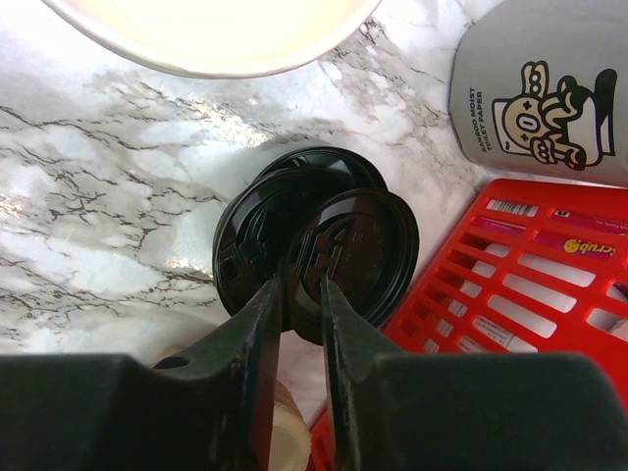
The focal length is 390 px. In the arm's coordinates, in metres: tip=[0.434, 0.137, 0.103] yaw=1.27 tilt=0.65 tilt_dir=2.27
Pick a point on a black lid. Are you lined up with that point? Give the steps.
Black lid: at (256, 228)
Spot straight below the gripper: (268, 249)
Offset right in the picture ≈ -0.005 m
Offset up in the picture ≈ 0.011 m
Picture right, in the arm's axes = (cos(yaw), sin(yaw)) = (cos(1.27), sin(1.27)) = (0.296, 0.955)
Picture up, in the arm's axes = (-sin(yaw), cos(yaw)) = (-0.955, 0.296)
Move = offset right · picture right + offset up · picture up = -0.005 · (0.296, 0.955) + 0.011 · (-0.955, 0.296) = (-0.012, -0.002) m
Target = tip + move = (0.434, 0.137) + (-0.012, -0.002) = (0.422, 0.135) m
Distance to move = √((-0.012)² + (-0.002)²) = 0.012 m
Lined up (within 0.02 m)? 0.012 < 0.02, so yes
